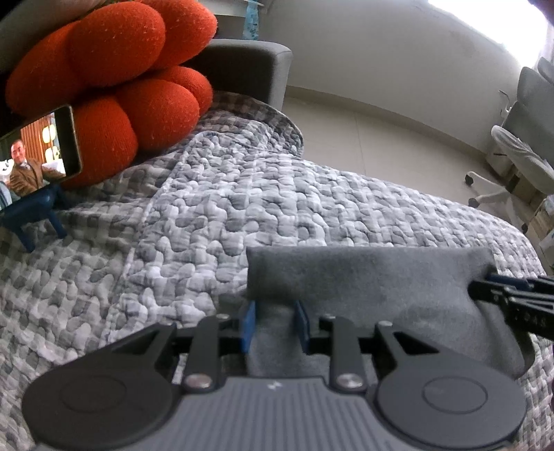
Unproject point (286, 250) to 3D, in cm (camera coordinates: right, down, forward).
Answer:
(0.8, 0.5, 16.8)

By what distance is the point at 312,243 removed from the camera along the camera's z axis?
0.776 ft

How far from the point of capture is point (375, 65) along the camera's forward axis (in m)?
1.506

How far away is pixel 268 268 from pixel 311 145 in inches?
50.45

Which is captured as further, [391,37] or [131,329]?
[391,37]

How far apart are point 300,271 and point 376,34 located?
2.066m

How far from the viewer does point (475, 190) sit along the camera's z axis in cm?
128.8

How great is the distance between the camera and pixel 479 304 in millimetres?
174

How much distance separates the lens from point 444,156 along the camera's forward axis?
153.1cm

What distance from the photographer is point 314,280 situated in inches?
6.53

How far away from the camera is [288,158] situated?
353 millimetres

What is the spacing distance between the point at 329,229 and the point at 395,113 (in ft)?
6.671

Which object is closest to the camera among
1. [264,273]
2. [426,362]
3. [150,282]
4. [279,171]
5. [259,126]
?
[426,362]

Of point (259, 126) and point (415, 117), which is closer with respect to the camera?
point (259, 126)

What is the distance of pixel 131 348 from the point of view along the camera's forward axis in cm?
7.1

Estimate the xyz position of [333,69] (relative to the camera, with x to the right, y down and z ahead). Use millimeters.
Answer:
(459, -1330, 1609)

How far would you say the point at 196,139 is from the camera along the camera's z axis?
1.076ft

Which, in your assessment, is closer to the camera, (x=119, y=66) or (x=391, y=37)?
(x=119, y=66)

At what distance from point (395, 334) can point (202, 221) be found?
19.3 centimetres

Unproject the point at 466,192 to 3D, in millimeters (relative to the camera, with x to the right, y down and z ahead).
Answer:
(1194, -320, 1257)

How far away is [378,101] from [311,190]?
6.396 ft

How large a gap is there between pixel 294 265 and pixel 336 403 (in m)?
0.116

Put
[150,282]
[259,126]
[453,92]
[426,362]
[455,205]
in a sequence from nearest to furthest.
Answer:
[426,362], [150,282], [455,205], [259,126], [453,92]
